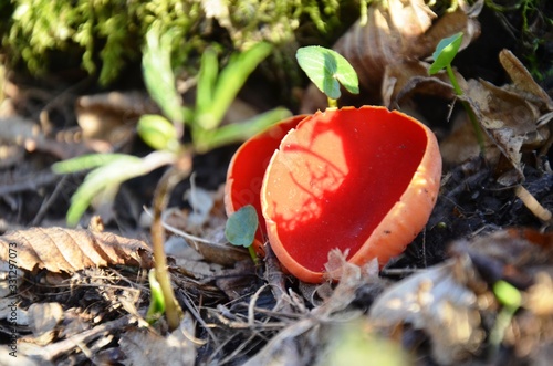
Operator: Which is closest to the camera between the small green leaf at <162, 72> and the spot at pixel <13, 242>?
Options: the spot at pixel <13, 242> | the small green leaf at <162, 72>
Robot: the small green leaf at <162, 72>
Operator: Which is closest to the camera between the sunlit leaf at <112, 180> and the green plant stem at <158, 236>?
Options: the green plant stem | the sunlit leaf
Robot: the sunlit leaf
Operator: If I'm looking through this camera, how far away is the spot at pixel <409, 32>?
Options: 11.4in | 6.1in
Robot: 11.4in
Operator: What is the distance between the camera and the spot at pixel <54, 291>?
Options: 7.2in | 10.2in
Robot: 10.2in
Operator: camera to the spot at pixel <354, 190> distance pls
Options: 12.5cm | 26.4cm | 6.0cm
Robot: 26.4cm
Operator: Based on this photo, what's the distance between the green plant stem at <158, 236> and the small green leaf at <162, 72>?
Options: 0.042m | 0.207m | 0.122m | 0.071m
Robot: 0.042m
